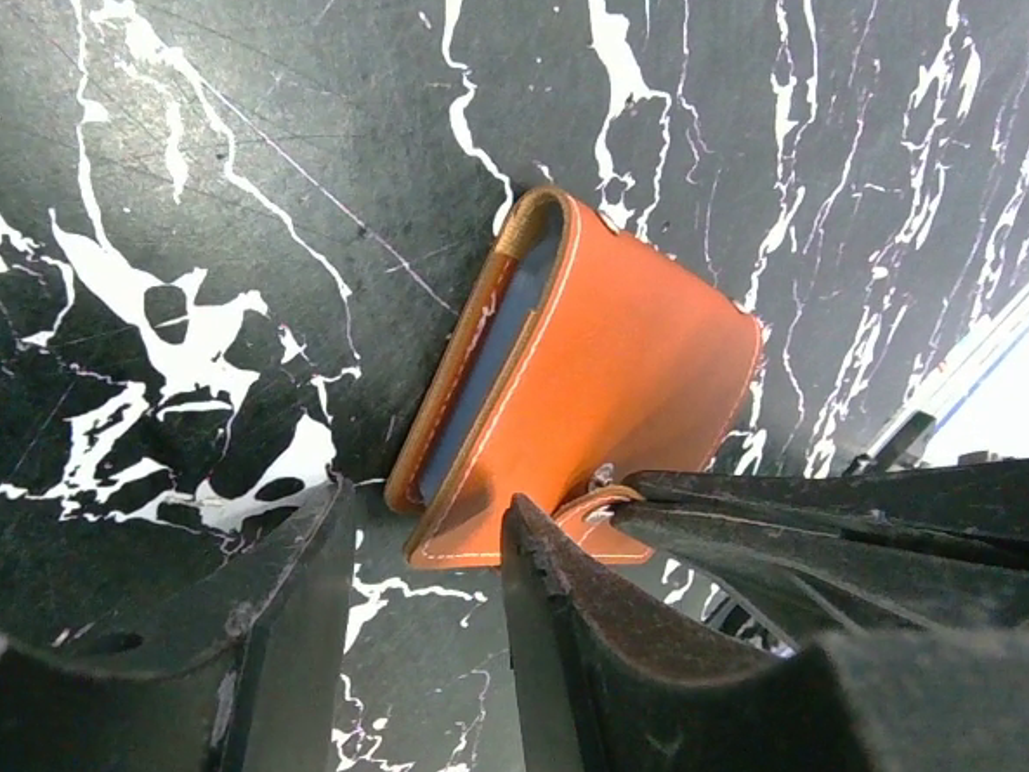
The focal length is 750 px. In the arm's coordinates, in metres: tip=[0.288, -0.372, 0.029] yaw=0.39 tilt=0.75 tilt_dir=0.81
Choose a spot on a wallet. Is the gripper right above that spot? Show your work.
Wallet: at (597, 363)
Where the gripper would land: (422, 493)
Error right in the picture ~ 0.038 m
Error up in the picture ~ 0.020 m
Picture right, in the arm's axes = (cos(yaw), sin(yaw)) = (cos(0.39), sin(0.39)) = (0.925, 0.380)
Picture up, in the arm's axes = (-sin(yaw), cos(yaw)) = (-0.380, 0.925)
Move = error right * picture right + error up * picture up = 0.038 * (0.925, 0.380) + 0.020 * (-0.380, 0.925) = (0.028, 0.033) m
Target = tip + move = (0.288, -0.372) + (0.028, 0.033) = (0.316, -0.339) m
Length of the move = sqrt(0.028**2 + 0.033**2) = 0.043 m
Lined up (within 0.02 m)? 0.043 >= 0.02, so no
